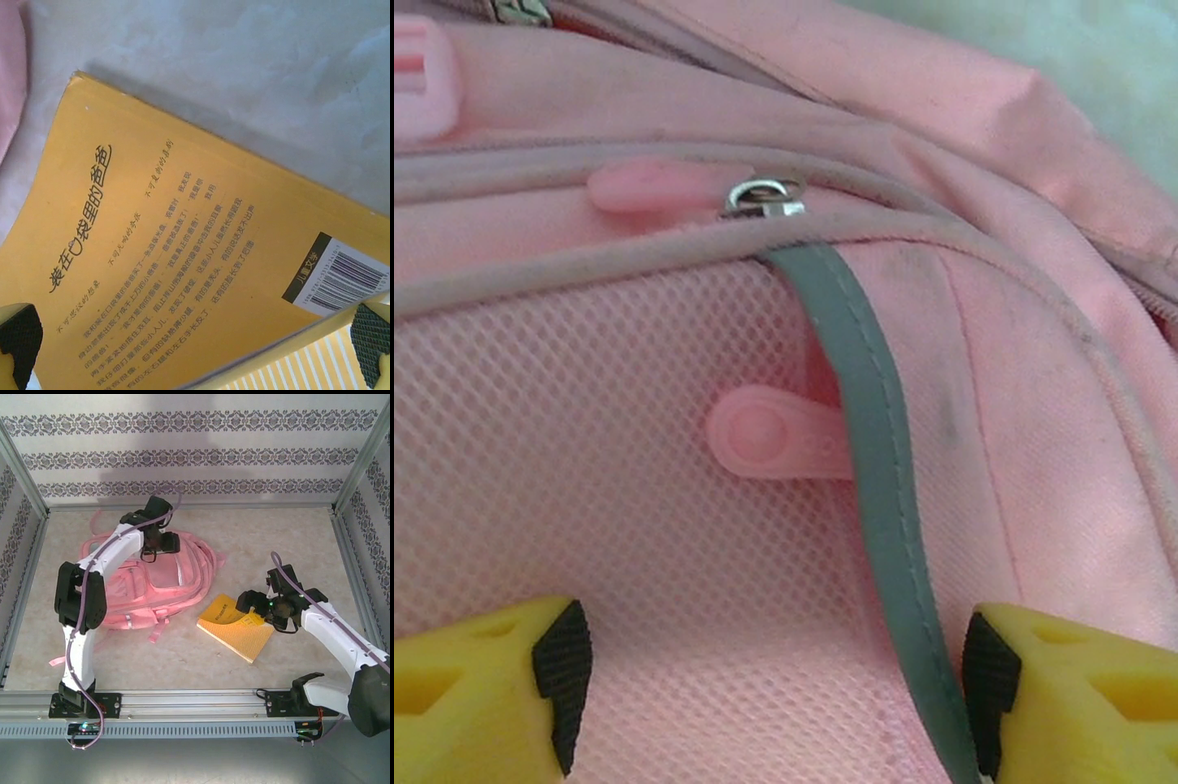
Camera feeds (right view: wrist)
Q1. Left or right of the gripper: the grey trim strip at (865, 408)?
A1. Right.

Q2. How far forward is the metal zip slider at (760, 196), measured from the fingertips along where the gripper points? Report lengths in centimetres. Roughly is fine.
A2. 4 centimetres.

